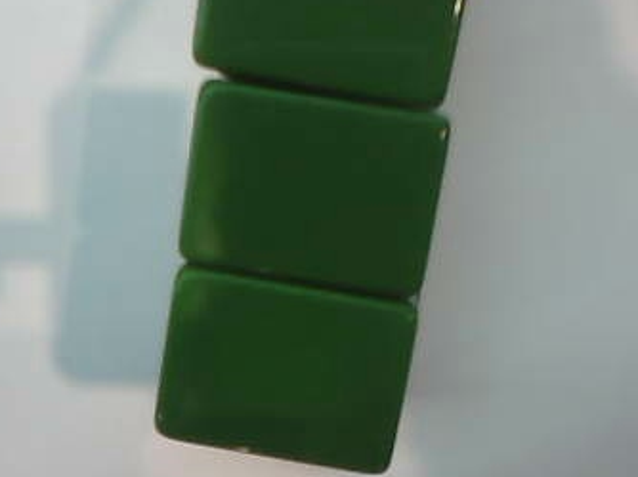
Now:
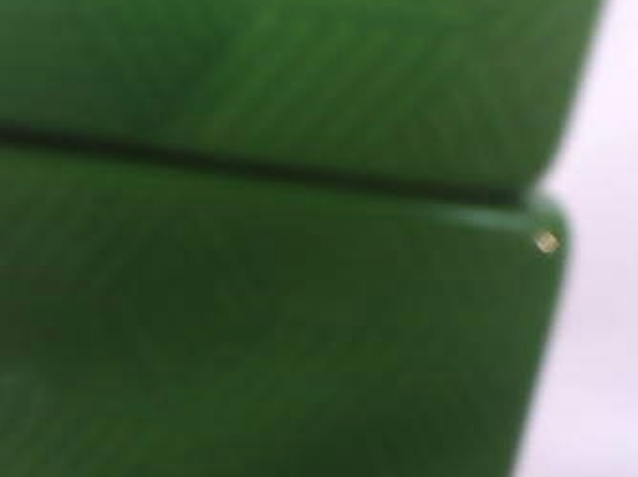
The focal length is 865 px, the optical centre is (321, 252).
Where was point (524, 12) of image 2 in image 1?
[434, 28]
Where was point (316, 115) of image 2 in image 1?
[368, 60]
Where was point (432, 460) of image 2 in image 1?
[406, 200]
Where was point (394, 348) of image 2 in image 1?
[392, 150]
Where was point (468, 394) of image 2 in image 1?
[420, 170]
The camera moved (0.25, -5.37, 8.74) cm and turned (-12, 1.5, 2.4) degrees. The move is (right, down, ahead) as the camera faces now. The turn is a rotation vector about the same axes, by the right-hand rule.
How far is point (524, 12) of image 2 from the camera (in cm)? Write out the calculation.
In image 1: (434, 28)
Lens distortion: small
Without the rotation = (434, 28) rotated by (12, -1.5, -2.4) degrees = (405, -183)
Parallax in y = -183 − 12 = -195 px
Pixels from centre = -183 − 252 = -435 px
Depth = (focal length × move down − pixels from centre × move ahead) ÷ parallax = (865 × (-5.37) − (-435) × 8.74) ÷ (-195) = (-4645.05 − (-3801.9)) ÷ (-195) = -843.15 ÷ (-195) = 4.3 cm
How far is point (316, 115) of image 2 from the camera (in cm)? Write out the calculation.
In image 1: (368, 60)
Lens distortion: small
Without the rotation = (368, 60) rotated by (12, -1.5, -2.4) degrees = (335, -144)
Parallax in y = -144 − 115 = -259 px
Pixels from centre = -144 − 252 = -396 px
Depth = (focal length × move down − pixels from centre × move ahead) ÷ parallax = (865 × (-5.37) − (-396) × 8.74) ÷ (-259) = (-4645.05 − (-3461.04)) ÷ (-259) = -1184.01 ÷ (-259) = 4.6 cm
